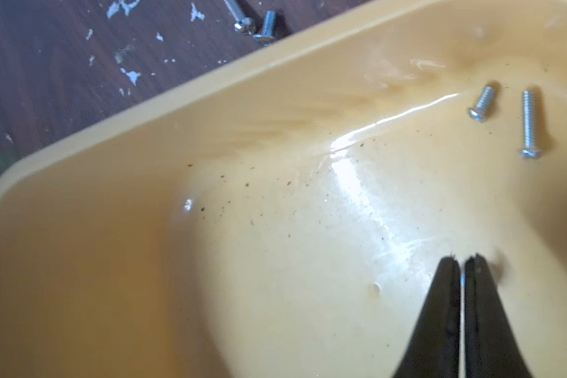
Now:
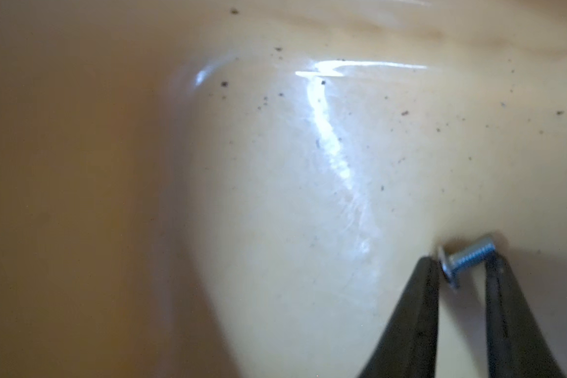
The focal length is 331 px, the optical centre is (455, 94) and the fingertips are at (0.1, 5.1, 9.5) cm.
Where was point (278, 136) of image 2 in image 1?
[235, 227]
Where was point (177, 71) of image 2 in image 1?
[173, 211]
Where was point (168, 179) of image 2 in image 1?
[184, 282]
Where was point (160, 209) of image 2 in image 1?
[183, 304]
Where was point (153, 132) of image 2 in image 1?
[170, 254]
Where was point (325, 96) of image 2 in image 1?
[250, 193]
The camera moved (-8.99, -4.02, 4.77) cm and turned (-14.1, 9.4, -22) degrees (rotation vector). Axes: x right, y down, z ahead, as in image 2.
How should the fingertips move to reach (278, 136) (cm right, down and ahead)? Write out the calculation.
In image 1: (235, 227)
Lens distortion: small
Corrected for the turn = (235, 227) rotated by (14.1, -9.4, 22) degrees = (134, 43)
Parallax in x = 134 - 278 = -144 px
Pixels from centre = 134 - 455 = -321 px
Depth = (focal length * move right - pixels from centre * move ahead) / parallax = (331 * (-8.99) - (-321) * 4.77) / (-144) = (-2975.69 - (-1531.17)) / (-144) = -1444.52 / (-144) = 10.0 cm
Right of the camera = (x - centre x) * depth / focal length = (278 - 455) * 10.0 / 331 = -5.3 cm
Down from the camera = (y - centre y) * depth / focal length = (136 - 94) * 10.0 / 331 = 1.3 cm
Offset = (right, down, depth) - fingertips = (-5.3, 1.3, 10.0) - (0.1, 5.1, 9.5) = (-5.4, -3.8, 0.5) cm
Between the fingers? no
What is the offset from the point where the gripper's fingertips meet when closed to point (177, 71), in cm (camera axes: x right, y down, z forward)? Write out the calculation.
In image 1: (173, 211)
Lens distortion: small
Corrected for the turn = (173, 211) rotated by (14.1, -9.4, 22) degrees = (57, -2)
Parallax in x = 57 - 177 = -120 px
Pixels from centre = 57 - 455 = -398 px
Depth = (focal length * move right - pixels from centre * move ahead) / parallax = (331 * (-8.99) - (-398) * 4.77) / (-120) = (-2975.69 - (-1898.46)) / (-120) = -1077.23 / (-120) = 9.0 cm
Right of the camera = (x - centre x) * depth / focal length = (177 - 455) * 9.0 / 331 = -7.6 cm
Down from the camera = (y - centre y) * depth / focal length = (71 - 94) * 9.0 / 331 = -0.6 cm
Offset = (right, down, depth) - fingertips = (-7.6, -0.6, 9.0) - (0.1, 5.1, 9.5) = (-7.7, -5.7, -0.5) cm
Between the fingers? no
